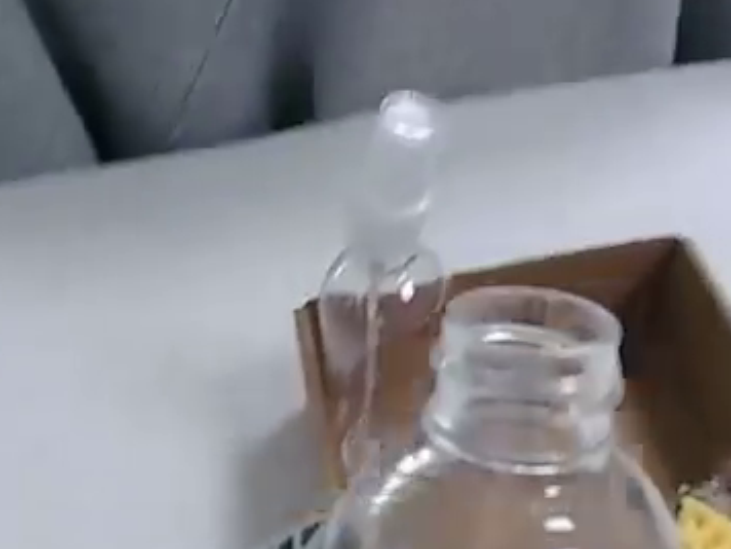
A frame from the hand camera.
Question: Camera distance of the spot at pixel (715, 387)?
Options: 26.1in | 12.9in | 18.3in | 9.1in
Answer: 12.9in

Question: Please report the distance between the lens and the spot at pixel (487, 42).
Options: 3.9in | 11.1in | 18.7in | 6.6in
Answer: 18.7in

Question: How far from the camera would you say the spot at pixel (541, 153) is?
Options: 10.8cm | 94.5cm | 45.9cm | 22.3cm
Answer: 45.9cm

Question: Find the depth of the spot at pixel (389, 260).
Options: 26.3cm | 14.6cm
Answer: 26.3cm

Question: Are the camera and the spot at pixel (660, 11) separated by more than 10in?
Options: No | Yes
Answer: Yes

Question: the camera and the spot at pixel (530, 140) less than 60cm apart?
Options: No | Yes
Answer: Yes

